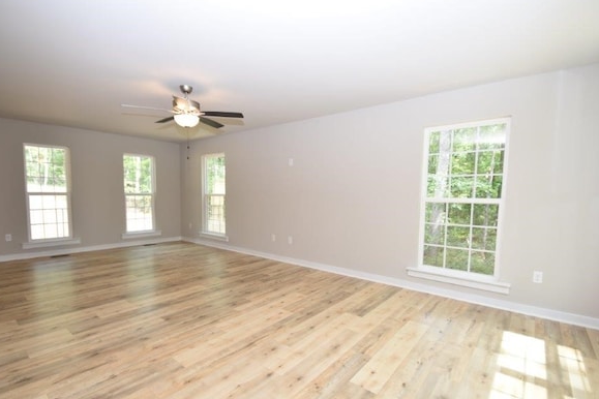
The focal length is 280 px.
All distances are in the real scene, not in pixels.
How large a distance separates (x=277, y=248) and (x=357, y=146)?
2388 millimetres

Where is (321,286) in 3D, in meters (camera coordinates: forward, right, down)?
(3.82, 0.30, 1.19)

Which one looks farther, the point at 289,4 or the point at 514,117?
the point at 514,117

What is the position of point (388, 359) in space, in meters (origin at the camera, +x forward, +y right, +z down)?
(2.15, 0.69, 1.23)

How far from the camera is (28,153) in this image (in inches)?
207

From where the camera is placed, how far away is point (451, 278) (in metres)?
3.40

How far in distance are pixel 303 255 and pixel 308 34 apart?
3.51 meters

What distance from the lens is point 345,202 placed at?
173 inches

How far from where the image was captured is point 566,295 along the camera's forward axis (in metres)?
2.77

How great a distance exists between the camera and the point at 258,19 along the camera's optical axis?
2.07 meters

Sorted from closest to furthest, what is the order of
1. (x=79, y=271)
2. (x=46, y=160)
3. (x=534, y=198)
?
1. (x=534, y=198)
2. (x=79, y=271)
3. (x=46, y=160)

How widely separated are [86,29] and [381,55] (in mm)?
2376

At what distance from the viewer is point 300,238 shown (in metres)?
4.97

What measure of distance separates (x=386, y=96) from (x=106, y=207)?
235 inches

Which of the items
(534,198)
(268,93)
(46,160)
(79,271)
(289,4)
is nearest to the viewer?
(289,4)

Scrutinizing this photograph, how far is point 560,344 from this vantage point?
237 cm

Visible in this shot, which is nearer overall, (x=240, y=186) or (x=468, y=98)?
(x=468, y=98)

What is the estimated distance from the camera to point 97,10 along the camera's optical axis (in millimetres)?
1988

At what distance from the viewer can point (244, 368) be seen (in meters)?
2.03

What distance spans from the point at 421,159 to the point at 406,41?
1.68 metres

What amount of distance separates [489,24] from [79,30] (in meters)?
3.06

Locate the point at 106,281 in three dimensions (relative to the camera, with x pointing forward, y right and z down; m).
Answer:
(3.96, -2.68, 1.15)

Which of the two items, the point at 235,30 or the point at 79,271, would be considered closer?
the point at 235,30
